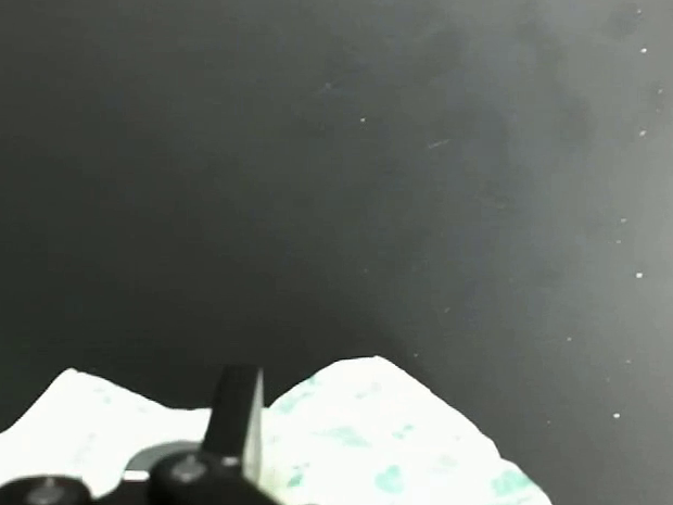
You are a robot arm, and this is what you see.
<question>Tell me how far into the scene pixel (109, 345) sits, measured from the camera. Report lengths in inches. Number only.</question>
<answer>12.9</answer>
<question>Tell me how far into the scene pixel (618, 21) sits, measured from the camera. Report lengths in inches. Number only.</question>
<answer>11.6</answer>
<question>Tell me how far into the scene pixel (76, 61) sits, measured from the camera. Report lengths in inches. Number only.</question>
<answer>12.4</answer>
